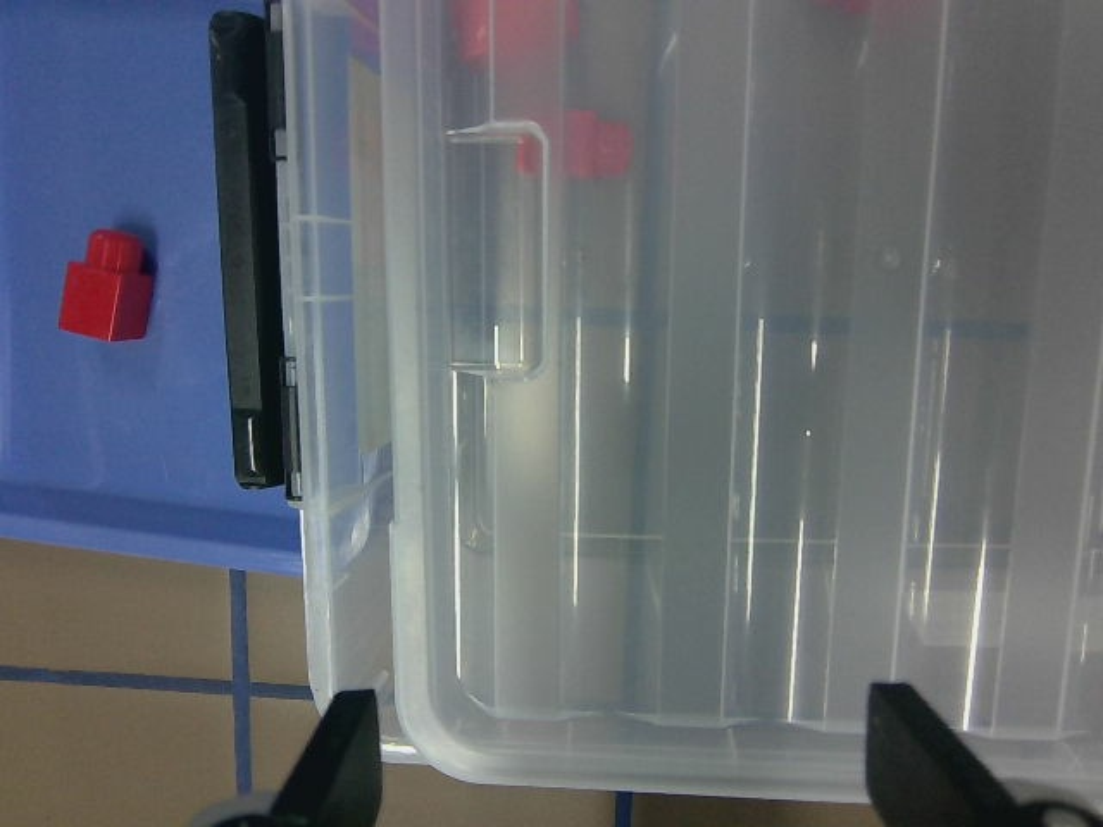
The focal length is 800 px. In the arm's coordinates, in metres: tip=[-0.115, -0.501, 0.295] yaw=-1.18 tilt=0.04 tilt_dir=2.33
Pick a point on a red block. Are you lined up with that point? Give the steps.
Red block: at (109, 292)
Going straight down, the gripper lands at: (603, 449)
Gap right in the image ≈ -0.262 m
Gap up in the image ≈ 0.096 m
Image right, in the arm's axes = (cos(yaw), sin(yaw)) = (cos(-1.18), sin(-1.18)) = (0.381, -0.925)
Image up, in the arm's axes = (-sin(yaw), cos(yaw)) = (0.925, 0.381)
Move = gap right * image right + gap up * image up = -0.262 * (0.381, -0.925) + 0.096 * (0.925, 0.381) = (-0.011, 0.279) m
Target = tip + move = (-0.115, -0.501) + (-0.011, 0.279) = (-0.126, -0.222) m
Length of the move = sqrt((-0.011)^2 + 0.279^2) = 0.279 m
Lined up (within 0.02 m)? 0.279 >= 0.02, so no
